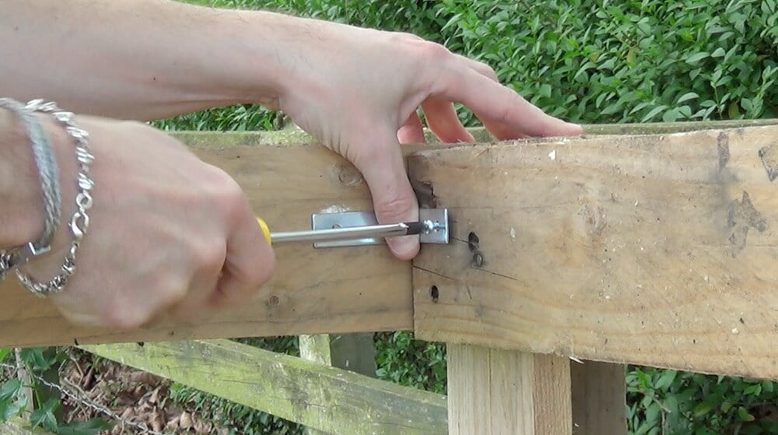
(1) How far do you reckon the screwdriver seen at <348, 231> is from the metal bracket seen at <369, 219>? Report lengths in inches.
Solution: I get 0.9 in.
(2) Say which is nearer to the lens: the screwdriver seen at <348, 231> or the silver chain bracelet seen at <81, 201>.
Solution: The silver chain bracelet, by the look of it.
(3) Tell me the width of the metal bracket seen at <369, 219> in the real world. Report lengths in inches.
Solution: Just about 0.7 in.
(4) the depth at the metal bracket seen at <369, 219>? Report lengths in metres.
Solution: Roughly 0.702 m from the viewpoint.
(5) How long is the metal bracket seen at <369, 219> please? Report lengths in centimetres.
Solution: 7.3 cm, roughly.
